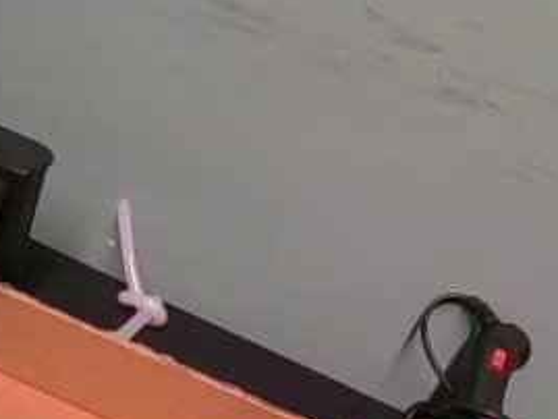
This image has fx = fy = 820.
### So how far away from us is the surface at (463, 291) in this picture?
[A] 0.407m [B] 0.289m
[A] 0.407m

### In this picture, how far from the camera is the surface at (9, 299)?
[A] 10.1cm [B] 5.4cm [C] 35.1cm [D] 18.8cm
[C] 35.1cm

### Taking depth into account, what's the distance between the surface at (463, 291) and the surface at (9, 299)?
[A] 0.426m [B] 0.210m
[B] 0.210m

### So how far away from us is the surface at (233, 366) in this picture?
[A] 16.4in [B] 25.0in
[A] 16.4in

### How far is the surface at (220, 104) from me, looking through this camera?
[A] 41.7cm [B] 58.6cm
[A] 41.7cm

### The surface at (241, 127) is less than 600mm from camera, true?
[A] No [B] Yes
[B] Yes

